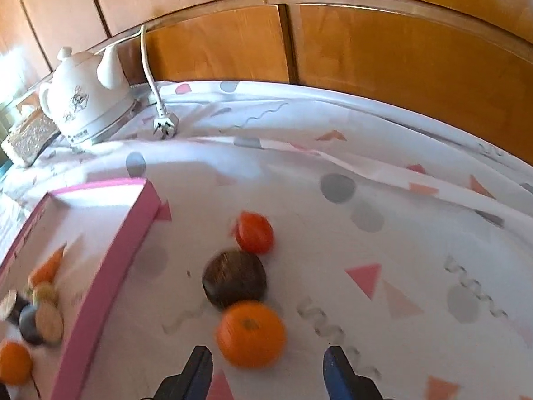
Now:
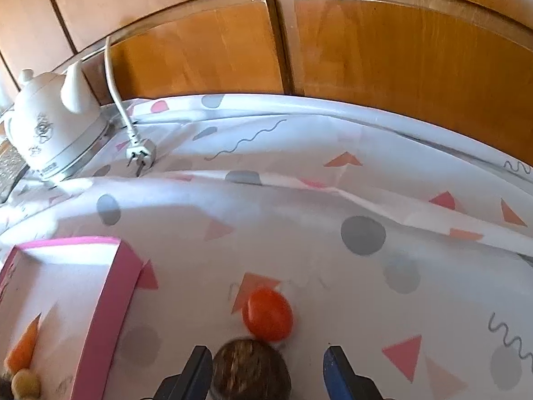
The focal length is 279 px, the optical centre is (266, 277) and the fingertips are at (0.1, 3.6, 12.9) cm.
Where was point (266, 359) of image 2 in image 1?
[249, 261]
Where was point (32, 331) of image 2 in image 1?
[57, 255]
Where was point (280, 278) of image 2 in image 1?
[268, 215]
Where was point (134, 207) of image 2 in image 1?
[157, 163]
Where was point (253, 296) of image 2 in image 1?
[244, 218]
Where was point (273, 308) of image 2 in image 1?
[259, 228]
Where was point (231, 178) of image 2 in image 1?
[237, 142]
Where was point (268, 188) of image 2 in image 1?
[265, 150]
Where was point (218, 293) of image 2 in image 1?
[219, 223]
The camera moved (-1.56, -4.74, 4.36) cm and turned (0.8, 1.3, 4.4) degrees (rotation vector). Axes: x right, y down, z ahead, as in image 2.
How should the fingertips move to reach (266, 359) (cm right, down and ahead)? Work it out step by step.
In image 1: (249, 261)
Lens distortion: small
With the camera's turn undone = (249, 261) rotated by (-0.8, -1.3, -4.4) degrees = (242, 266)
Shift in y = 266 − 359 = -93 px
Pixels from centre = 266 − 277 = -11 px
Depth = (focal length × move down − pixels from centre × move ahead) / shift = (279 × (-4.74) − (-11) × 4.36) / (-93) = (-1322.46 − (-47.96)) / (-93) = -1274.5 / (-93) = 13.7 cm
Right of the camera ≈ 0.0 cm
Down from the camera ≈ 4.2 cm
From the fingertips = (right, down, depth) − fingertips = (0.0, 4.2, 13.7) − (0.1, 3.6, 12.9) = (-0.1, 0.6, 0.8) cm
Between the fingers? maybe
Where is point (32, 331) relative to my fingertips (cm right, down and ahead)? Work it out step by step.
In image 1: (57, 255)
Lens distortion: too large to triangulate
Depth ≈ 17.0 cm
Right of the camera ≈ -19.8 cm
Down from the camera ≈ 4.6 cm
From the fingertips = (right, down, depth) − fingertips = (-19.8, 4.6, 17.0) − (0.1, 3.6, 12.9) = (-19.9, 1.0, 4.1) cm
Between the fingers? no
